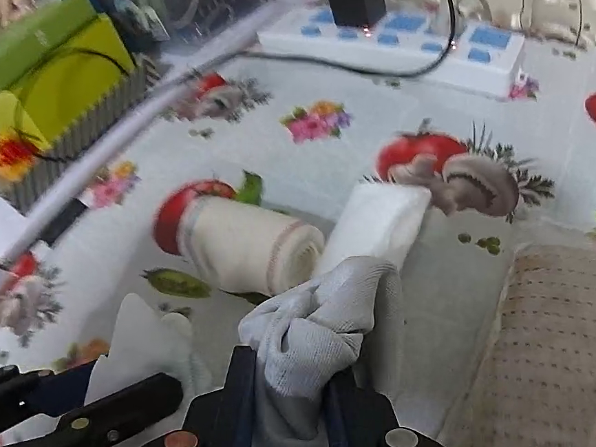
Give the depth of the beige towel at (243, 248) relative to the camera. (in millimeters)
Looks like 207 millimeters.

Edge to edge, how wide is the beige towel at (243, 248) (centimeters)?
I'd put it at 4.7 centimeters.

